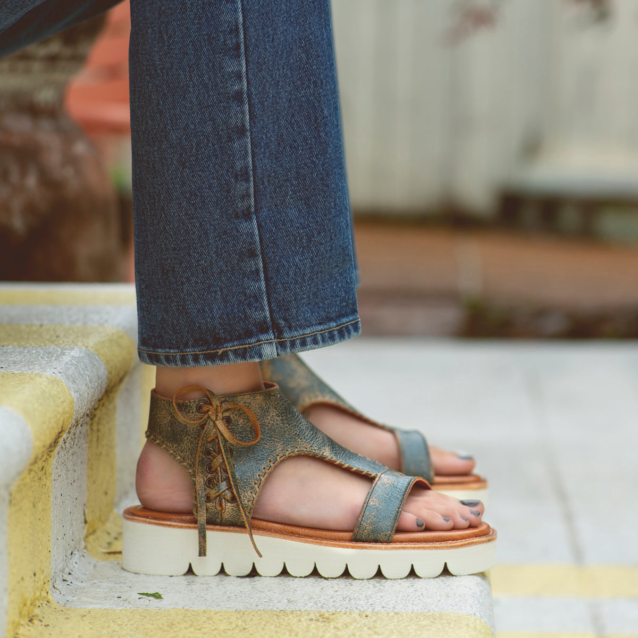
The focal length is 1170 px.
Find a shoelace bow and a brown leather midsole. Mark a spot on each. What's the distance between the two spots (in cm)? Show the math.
Shoelace bow: pixel (219, 459), depth ≈ 83.2 cm
Brown leather midsole: pixel (320, 536), depth ≈ 83.8 cm
Gap across the image ≈ 9.1 cm
Depth gap = 83.8 - 83.2 = 0.6 cm
Straight-line distance = sqrt(gap across the image^2 + depth gap^2) = sqrt(9.1^2 + 0.6^2) = 9.1 cm
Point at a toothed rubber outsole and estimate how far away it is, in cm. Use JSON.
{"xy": [293, 554], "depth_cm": 83.8}
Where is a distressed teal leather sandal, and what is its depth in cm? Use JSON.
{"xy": [236, 483], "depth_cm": 82.9}
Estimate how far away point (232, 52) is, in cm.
77.7
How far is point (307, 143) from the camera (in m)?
0.798
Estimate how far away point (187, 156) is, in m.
0.782
